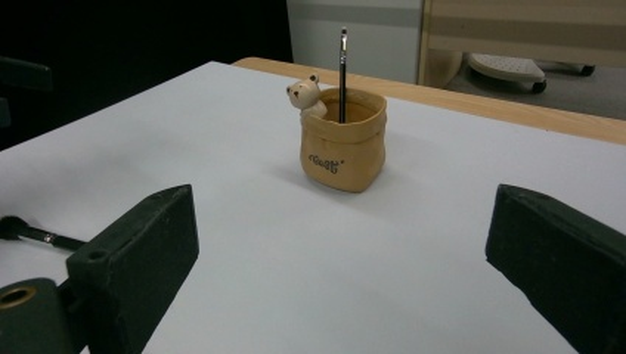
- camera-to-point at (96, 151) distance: 43.0 cm.
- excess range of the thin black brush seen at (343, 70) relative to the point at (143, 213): 23.6 cm.
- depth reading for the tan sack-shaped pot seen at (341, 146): 27.5 cm.
